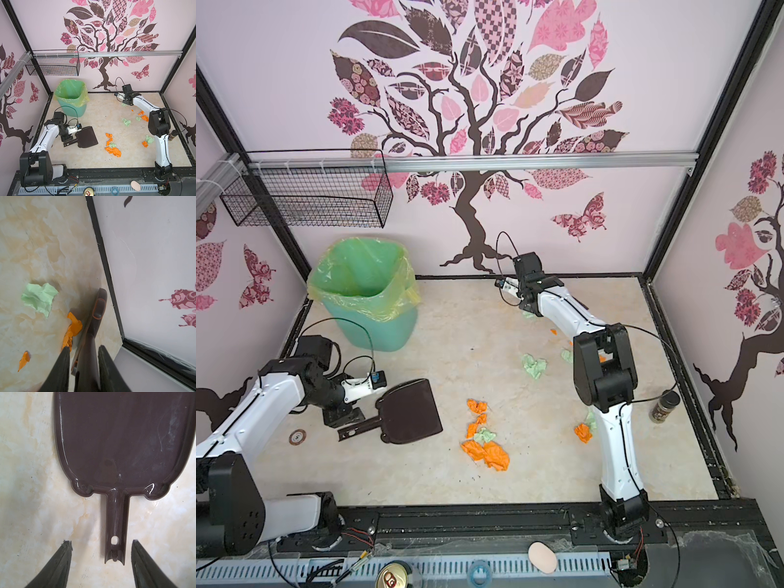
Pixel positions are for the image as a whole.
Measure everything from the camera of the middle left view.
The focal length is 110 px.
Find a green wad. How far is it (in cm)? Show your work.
Pixel: (40, 297)
Endpoints: (25, 289), (52, 302)
Apparent size = sqrt((52 - 25)^2 + (302 - 289)^2) = 30 px
Real size: about 4.5 cm
Depth = focal length * real size / apparent size = 110 * 4.5 / 30 = 16.5 cm
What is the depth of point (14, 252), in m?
0.139
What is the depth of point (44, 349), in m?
0.196
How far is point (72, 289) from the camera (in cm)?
21.5
